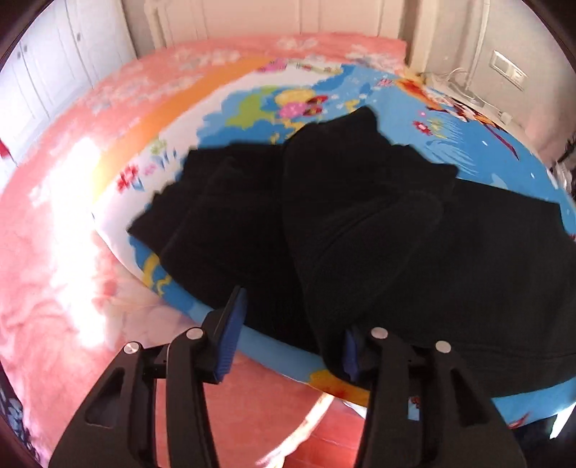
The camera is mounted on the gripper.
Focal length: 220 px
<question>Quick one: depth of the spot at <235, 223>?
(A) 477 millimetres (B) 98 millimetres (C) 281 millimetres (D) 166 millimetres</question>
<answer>D</answer>
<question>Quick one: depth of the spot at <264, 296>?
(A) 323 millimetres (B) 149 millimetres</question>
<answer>B</answer>
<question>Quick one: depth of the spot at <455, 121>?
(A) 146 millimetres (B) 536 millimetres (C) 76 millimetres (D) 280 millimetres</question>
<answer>D</answer>
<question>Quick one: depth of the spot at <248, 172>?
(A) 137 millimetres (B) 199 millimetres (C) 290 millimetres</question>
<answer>B</answer>
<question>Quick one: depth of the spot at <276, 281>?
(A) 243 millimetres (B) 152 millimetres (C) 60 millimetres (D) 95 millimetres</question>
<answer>B</answer>
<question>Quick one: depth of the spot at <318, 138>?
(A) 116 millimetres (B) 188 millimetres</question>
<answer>B</answer>
